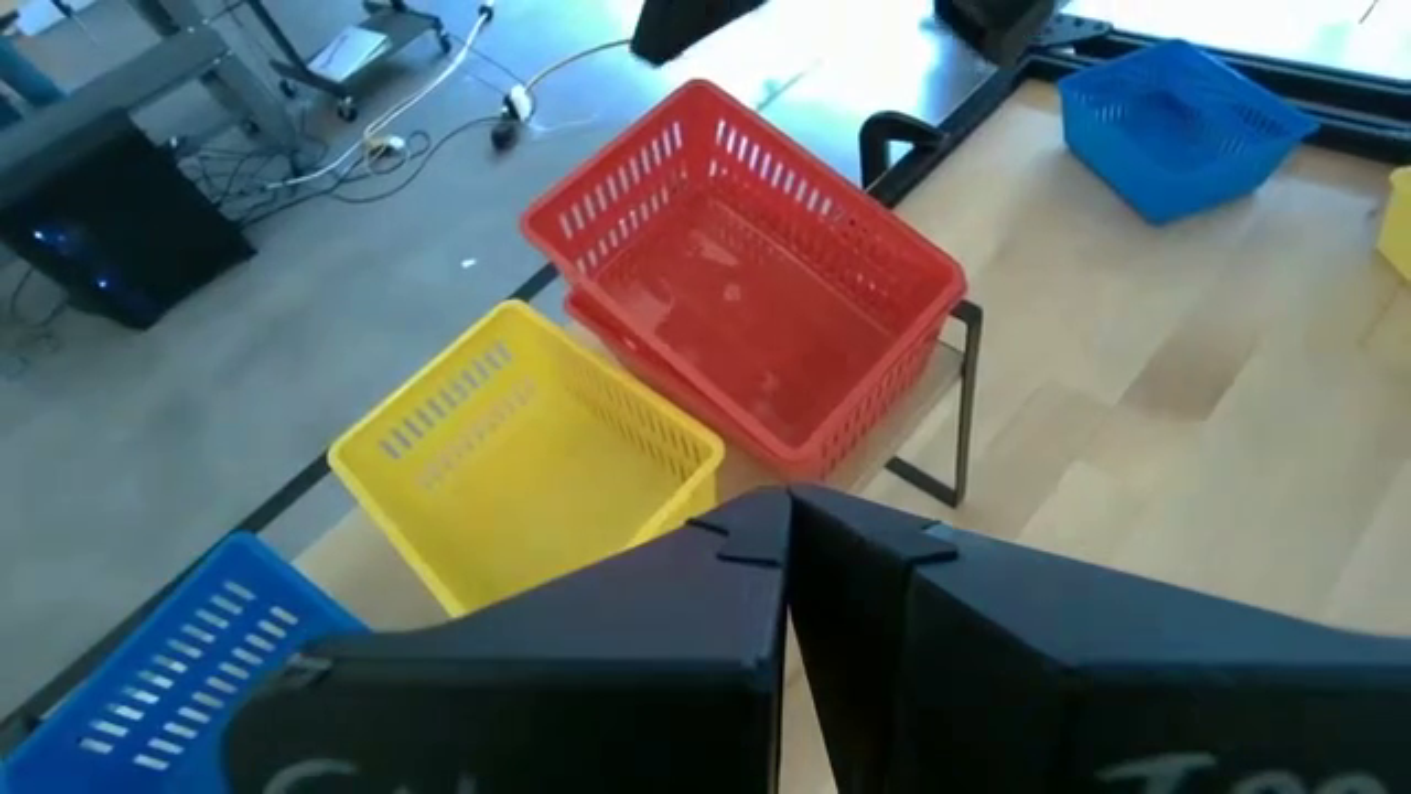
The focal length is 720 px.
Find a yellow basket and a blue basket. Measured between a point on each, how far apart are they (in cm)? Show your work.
Yellow basket: at (521, 466), depth: about 36.4 cm
Blue basket: at (1178, 131), depth: about 58.5 cm
Offset in the image plane: about 54.8 cm
Depth offset = 58.5 - 36.4 = 22.1 cm
Total distance = sqrt(offset in the image plane^2 + depth offset^2) = sqrt(54.8^2 + 22.1^2) = 59.1 cm
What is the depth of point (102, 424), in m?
2.023
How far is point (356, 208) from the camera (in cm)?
243.6
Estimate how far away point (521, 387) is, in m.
0.369
